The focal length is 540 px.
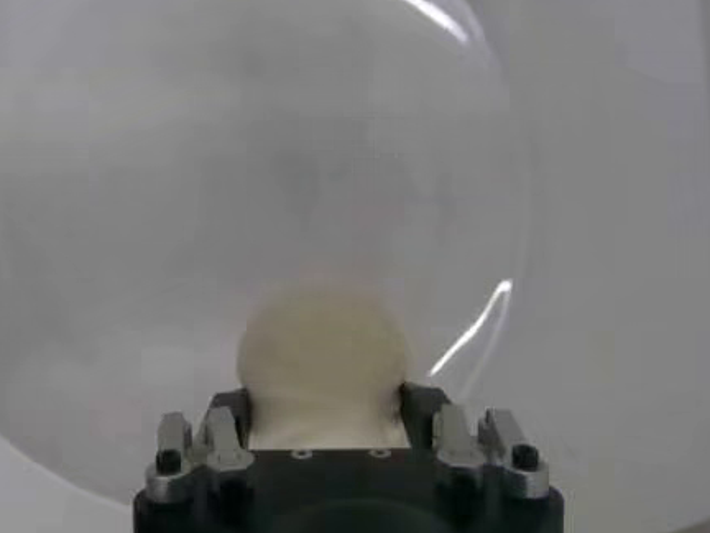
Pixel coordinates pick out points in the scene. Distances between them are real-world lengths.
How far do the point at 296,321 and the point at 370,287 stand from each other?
0.081m

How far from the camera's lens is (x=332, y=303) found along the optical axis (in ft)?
0.766

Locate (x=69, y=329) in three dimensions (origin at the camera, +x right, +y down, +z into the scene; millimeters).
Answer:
(-136, 30, 245)

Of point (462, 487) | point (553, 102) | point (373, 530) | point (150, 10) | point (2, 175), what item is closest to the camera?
point (373, 530)

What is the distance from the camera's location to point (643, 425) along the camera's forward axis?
1.230 ft

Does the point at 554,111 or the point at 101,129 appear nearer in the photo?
the point at 101,129

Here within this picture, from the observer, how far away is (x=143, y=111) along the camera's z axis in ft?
0.841

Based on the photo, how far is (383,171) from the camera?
0.302m

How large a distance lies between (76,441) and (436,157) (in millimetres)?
239

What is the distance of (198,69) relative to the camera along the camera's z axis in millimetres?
265

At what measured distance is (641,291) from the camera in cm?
37.3

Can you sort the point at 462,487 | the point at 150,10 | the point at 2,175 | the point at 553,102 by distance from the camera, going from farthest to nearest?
1. the point at 553,102
2. the point at 150,10
3. the point at 2,175
4. the point at 462,487

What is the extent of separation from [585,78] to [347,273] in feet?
0.657

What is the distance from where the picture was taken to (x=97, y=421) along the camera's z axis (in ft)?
0.821

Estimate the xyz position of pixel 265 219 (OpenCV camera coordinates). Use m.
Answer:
(-0.047, -0.024, 0.280)

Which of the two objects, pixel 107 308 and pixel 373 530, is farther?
pixel 107 308

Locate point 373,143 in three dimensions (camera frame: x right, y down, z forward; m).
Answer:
(0.010, -0.067, 0.300)

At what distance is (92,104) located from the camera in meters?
0.247

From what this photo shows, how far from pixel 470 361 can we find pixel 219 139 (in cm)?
18.9

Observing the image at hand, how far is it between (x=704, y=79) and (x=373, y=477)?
37.7cm

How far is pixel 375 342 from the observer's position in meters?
0.230

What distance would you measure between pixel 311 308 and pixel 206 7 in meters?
0.161

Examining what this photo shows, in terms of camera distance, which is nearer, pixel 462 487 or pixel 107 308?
pixel 462 487
